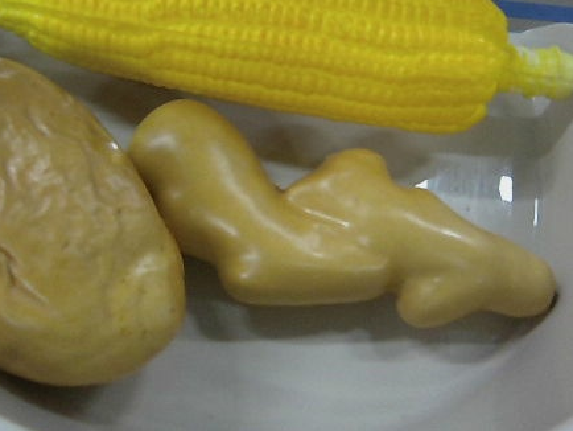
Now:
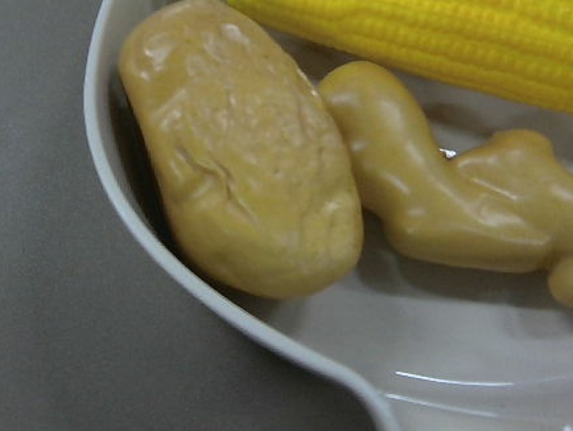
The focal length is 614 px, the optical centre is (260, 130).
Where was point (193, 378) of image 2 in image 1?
out of view
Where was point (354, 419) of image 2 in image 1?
out of view
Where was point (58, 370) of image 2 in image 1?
out of view
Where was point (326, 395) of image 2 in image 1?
out of view
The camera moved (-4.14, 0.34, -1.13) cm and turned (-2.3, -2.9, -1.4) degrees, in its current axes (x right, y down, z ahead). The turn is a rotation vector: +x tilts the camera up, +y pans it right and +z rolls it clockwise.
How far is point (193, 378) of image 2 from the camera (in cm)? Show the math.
Match in image 1: out of view, so can't triangulate
Depth by eye ≈ 18.1 cm
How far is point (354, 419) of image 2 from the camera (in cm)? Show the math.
Match in image 1: out of view, so can't triangulate
Depth by eye ≈ 17.8 cm
